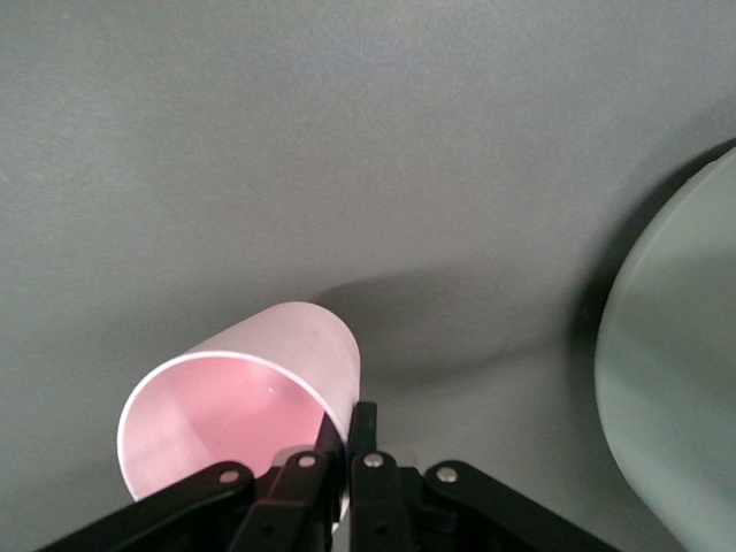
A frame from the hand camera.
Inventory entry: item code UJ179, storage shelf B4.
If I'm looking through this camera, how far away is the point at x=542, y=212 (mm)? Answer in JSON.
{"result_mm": 233}

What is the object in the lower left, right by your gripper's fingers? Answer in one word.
Cup

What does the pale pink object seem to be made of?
Plastic

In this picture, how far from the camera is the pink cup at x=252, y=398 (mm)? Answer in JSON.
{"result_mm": 218}

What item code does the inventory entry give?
UJ179

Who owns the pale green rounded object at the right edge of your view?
Can't tell from the photo

